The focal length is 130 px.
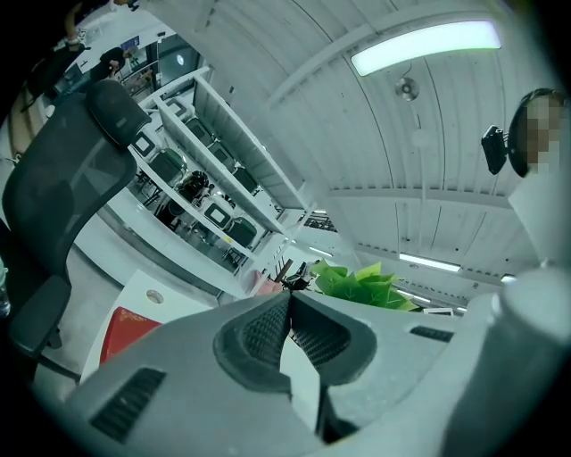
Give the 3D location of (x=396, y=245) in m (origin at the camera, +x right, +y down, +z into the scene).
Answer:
(2.478, 0.458, 2.567)

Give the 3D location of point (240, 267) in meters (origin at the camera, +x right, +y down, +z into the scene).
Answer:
(-0.664, 0.594, 1.781)

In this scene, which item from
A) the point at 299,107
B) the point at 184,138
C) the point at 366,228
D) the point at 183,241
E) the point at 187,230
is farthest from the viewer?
the point at 187,230

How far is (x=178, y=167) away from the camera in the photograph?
90.5 centimetres

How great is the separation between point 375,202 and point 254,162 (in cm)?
207.0

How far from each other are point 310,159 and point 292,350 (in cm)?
247.1

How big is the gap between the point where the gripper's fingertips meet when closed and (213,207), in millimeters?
1231

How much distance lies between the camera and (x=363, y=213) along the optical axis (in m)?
2.551

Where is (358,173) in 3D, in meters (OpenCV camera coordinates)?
(1.111, -0.813, 1.912)

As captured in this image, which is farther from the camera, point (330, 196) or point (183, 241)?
point (330, 196)

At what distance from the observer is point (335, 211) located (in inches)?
111.27

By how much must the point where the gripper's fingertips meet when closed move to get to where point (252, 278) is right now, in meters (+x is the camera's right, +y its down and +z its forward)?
(-0.473, 0.655, 1.583)

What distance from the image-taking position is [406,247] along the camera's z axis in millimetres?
2391

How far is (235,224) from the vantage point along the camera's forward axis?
1.263m

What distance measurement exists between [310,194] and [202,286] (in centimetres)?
219.1

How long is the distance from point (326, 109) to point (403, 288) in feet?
17.695

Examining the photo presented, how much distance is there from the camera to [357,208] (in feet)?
8.347

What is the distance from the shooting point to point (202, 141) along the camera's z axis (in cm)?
95.8

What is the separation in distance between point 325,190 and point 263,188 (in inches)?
48.94

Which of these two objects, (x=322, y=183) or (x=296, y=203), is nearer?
(x=296, y=203)

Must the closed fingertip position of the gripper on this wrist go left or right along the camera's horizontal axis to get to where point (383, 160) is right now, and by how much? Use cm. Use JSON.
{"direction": "right", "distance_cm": 125.7}

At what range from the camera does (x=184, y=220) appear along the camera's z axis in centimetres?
226.2

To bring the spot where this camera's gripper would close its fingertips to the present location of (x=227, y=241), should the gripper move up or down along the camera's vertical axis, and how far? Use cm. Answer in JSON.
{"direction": "down", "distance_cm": 9.0}

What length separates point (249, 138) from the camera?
1.105 meters

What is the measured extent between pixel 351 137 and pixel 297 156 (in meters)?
0.996

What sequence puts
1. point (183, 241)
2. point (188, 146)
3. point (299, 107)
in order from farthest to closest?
1. point (299, 107)
2. point (183, 241)
3. point (188, 146)

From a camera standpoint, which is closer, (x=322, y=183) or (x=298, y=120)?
(x=298, y=120)
